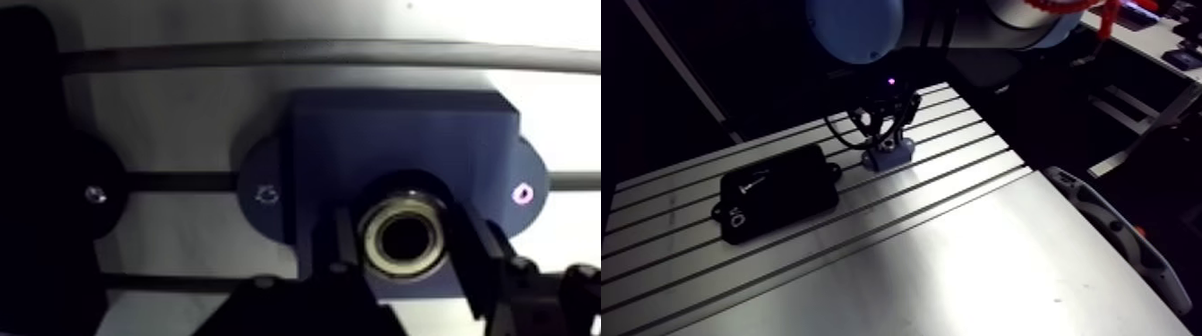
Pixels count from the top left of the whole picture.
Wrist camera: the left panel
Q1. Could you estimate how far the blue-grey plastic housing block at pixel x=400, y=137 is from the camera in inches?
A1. 6.8

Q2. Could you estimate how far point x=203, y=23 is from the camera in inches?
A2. 7.1

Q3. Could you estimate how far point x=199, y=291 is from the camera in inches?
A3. 9.2

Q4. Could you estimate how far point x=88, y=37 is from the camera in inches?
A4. 7.3

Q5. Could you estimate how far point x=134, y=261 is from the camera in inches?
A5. 8.9

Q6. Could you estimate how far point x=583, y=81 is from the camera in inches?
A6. 7.3

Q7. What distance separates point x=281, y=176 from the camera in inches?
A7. 7.7

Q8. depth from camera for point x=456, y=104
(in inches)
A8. 6.8

